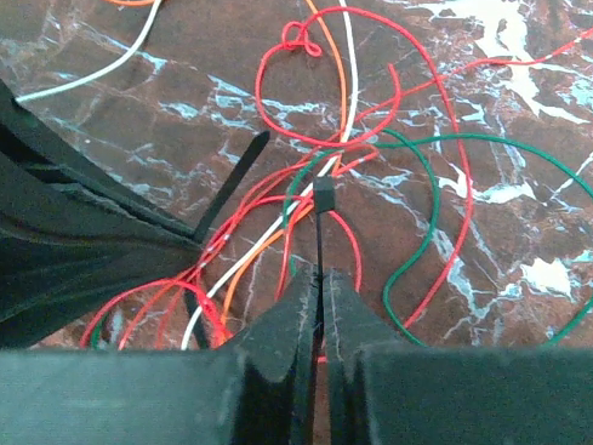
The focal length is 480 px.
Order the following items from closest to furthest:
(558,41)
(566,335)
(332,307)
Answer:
(332,307) < (566,335) < (558,41)

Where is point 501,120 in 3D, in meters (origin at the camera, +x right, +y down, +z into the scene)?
(0.094, -0.047, 0.212)

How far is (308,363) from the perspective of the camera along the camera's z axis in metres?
0.079

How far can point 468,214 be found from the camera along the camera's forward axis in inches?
7.80

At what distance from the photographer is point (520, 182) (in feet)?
0.664

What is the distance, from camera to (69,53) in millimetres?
224

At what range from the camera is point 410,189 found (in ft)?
0.662

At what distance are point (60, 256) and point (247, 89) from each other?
0.120m

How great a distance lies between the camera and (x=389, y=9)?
9.10 inches

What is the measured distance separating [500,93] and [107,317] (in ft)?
0.642

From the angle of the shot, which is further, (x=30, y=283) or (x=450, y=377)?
(x=30, y=283)

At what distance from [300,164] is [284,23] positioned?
0.245 feet

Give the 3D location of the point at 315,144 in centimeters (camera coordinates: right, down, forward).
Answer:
(0.9, -3.4, 20.9)

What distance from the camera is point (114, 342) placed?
184 millimetres

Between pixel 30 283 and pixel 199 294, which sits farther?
pixel 199 294

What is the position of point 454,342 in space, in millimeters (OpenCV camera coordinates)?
(61, 47, 182)

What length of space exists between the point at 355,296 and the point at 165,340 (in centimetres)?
10.0

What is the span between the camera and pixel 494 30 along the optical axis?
227mm

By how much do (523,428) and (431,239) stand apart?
17.0cm

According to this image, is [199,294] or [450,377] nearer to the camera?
[450,377]

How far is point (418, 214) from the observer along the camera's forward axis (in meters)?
0.199

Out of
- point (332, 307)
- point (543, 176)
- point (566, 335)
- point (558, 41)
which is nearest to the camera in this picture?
point (332, 307)

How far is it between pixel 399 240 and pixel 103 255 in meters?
0.112
